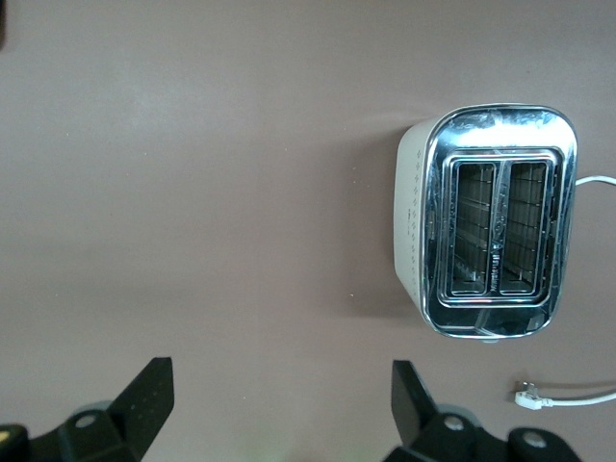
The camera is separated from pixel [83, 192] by 572 mm.
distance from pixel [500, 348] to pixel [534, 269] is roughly 264 mm
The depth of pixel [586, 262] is 574 mm.
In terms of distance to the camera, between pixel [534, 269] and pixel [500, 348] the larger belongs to pixel [500, 348].
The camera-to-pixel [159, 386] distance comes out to 136 mm.
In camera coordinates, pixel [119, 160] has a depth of 562 mm.
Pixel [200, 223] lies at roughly 578 mm from the camera.
